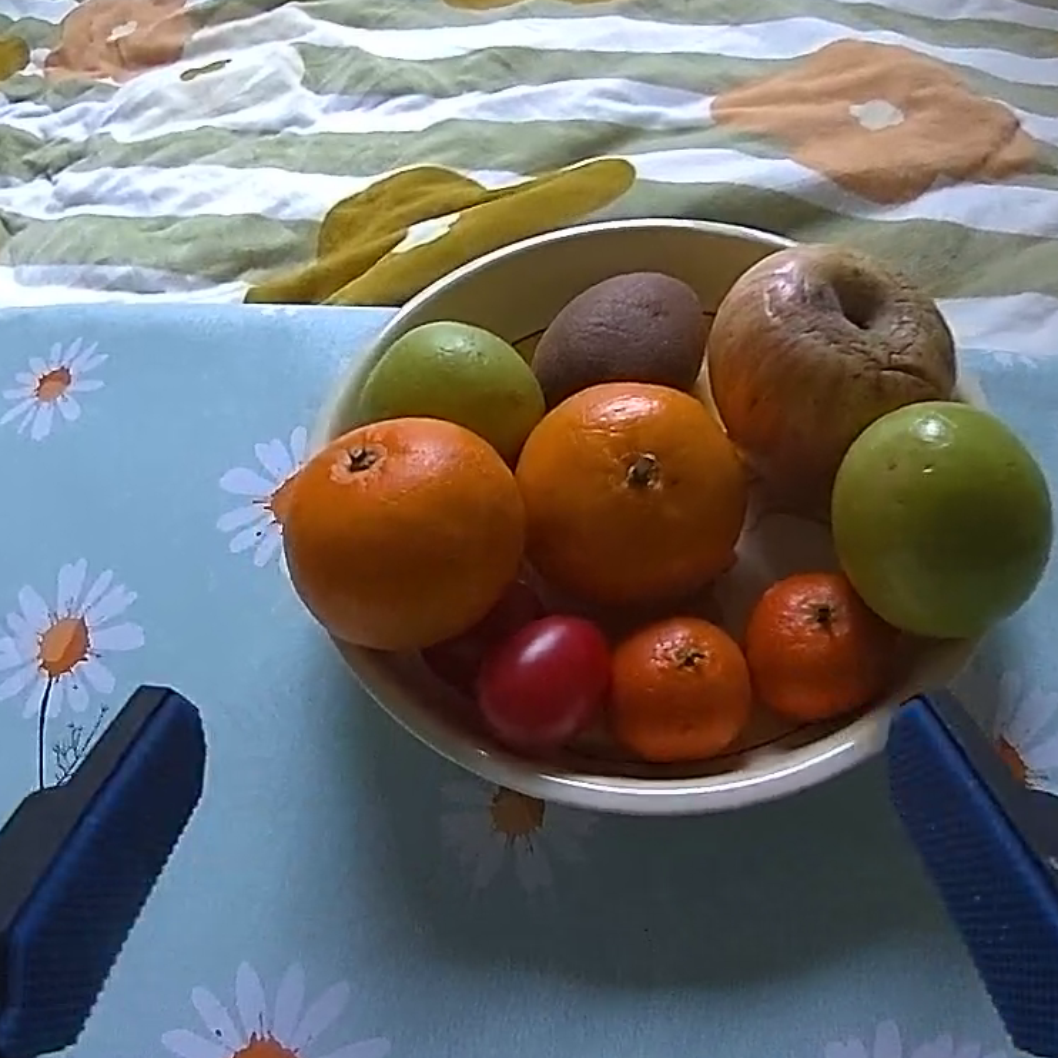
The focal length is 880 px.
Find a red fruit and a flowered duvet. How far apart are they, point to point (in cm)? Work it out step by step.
Red fruit: pixel (546, 679), depth ≈ 19.5 cm
Flowered duvet: pixel (340, 119), depth ≈ 79.6 cm
Gap across the image ≈ 42.9 cm
Depth gap = 79.6 − 19.5 = 60.1 cm
Straight-line distance = √(gap across the image² + depth gap²) = √(42.9² + 60.1²) = 73.8 cm
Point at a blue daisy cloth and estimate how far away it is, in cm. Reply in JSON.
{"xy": [435, 1053], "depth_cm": 17.8}
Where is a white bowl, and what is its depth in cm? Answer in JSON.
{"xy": [506, 293], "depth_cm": 29.8}
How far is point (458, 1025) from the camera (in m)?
0.182
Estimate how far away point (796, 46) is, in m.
0.785
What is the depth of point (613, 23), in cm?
83.4
